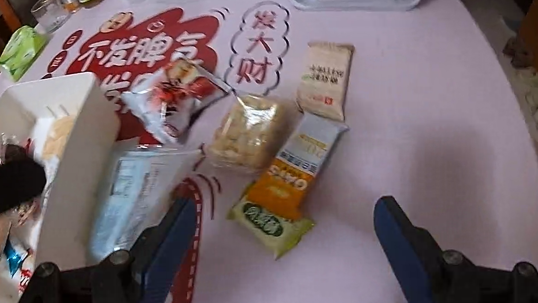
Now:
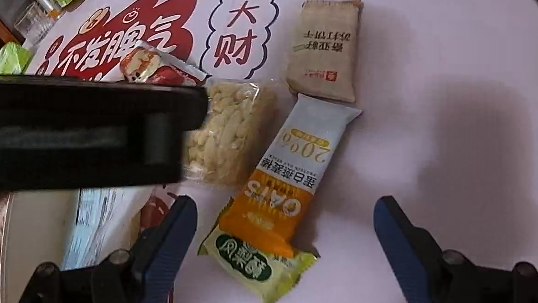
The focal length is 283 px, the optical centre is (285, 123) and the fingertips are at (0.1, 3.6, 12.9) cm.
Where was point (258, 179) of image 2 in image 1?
[277, 164]
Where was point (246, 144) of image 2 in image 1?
[268, 141]
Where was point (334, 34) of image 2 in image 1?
[332, 70]
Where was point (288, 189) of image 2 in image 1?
[298, 173]
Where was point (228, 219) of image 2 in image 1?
[255, 190]
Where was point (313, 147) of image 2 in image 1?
[315, 147]
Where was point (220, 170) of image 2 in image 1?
[249, 158]
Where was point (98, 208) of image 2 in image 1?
[138, 182]
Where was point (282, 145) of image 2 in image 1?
[294, 144]
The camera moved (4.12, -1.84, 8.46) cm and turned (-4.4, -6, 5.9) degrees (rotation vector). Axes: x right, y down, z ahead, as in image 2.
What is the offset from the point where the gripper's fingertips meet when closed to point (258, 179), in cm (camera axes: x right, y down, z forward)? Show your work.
Same point in image 1: (277, 164)
Lens distortion: small
With the camera's turn undone = (277, 164) rotated by (4.4, 6, -5.9) degrees = (310, 141)
Parallax in x = 310 - 258 = 52 px
Pixels from centre = 310 - 285 = 25 px
Depth = (focal length × move right - pixels from centre × move ahead) / parallax = (283 × 4.12 - 25 × 8.46) / 52 = (1165.96 - 211.5) / 52 = 954.46 / 52 = 18.4 cm
Right of the camera = (x - centre x) × depth / focal length = (258 - 285) × 18.4 / 283 = -1.8 cm
Down from the camera = (y - centre y) × depth / focal length = (179 - 123) × 18.4 / 283 = 3.6 cm
From the fingertips = (right, down, depth) - fingertips = (-1.8, 3.6, 18.4) - (0.1, 3.6, 12.9) = (-1.9, 0.0, 5.5) cm
Would closing now pinch that exact spot? no
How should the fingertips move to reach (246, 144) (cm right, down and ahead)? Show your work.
Same point in image 1: (268, 141)
Lens distortion: small
With the camera's turn undone = (268, 141) rotated by (4.4, 6, -5.9) degrees = (298, 119)
Parallax in x = 298 - 246 = 52 px
Pixels from centre = 298 - 285 = 13 px
Depth = (focal length × move right - pixels from centre × move ahead) / parallax = (283 × 4.12 - 13 × 8.46) / 52 = (1165.96 - 109.98) / 52 = 1055.98 / 52 = 20.3 cm
Right of the camera = (x - centre x) × depth / focal length = (246 - 285) × 20.3 / 283 = -2.8 cm
Down from the camera = (y - centre y) × depth / focal length = (144 - 123) × 20.3 / 283 = 1.5 cm
From the fingertips = (right, down, depth) - fingertips = (-2.8, 1.5, 20.3) - (0.1, 3.6, 12.9) = (-2.9, -2.1, 7.4) cm
Would closing now pinch that exact spot? no
